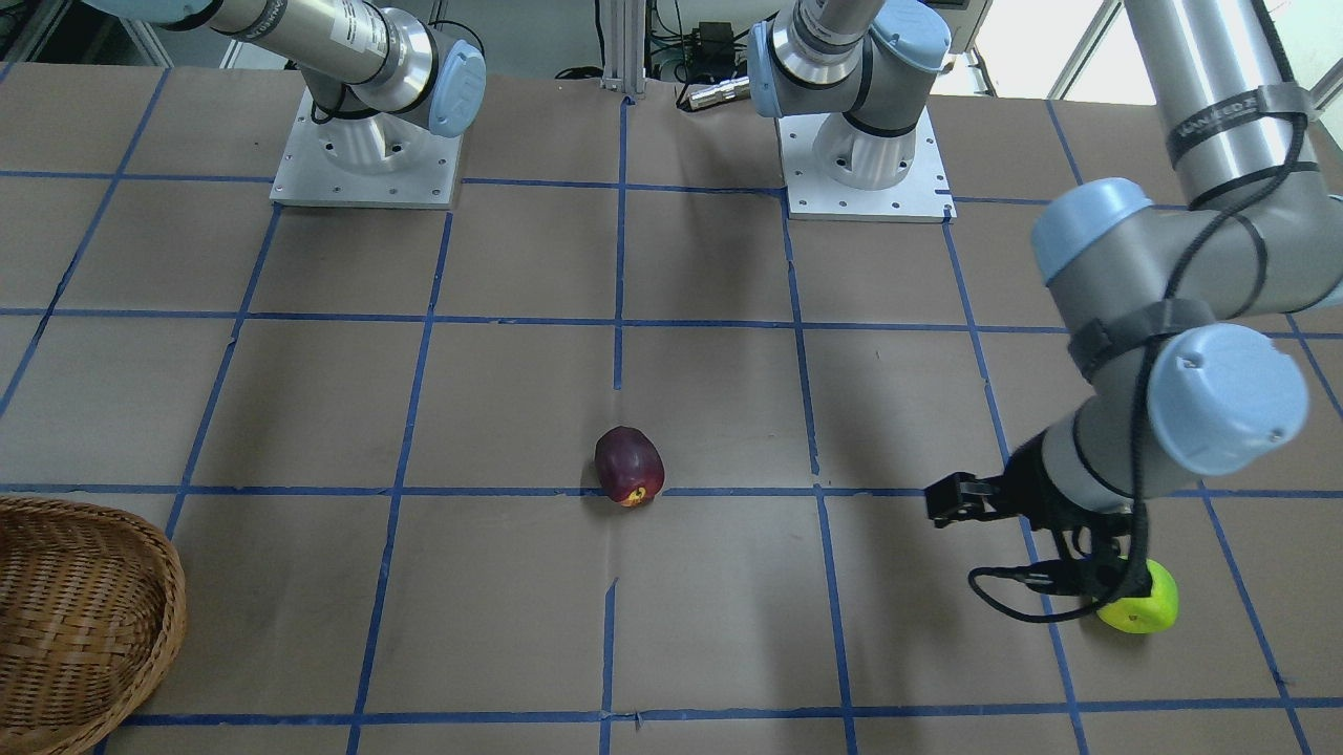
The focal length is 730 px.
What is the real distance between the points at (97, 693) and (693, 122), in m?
1.027
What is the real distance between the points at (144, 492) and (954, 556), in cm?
92.2
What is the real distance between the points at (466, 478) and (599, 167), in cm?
52.0
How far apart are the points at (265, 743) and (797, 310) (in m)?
0.773
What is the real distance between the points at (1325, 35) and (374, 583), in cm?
305.0
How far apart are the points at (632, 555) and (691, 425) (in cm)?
17.7
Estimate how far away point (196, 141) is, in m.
1.094
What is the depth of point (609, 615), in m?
0.783
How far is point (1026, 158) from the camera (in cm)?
115.9
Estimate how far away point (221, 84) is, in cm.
115.8
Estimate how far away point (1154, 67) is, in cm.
52.6
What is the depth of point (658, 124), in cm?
115.9
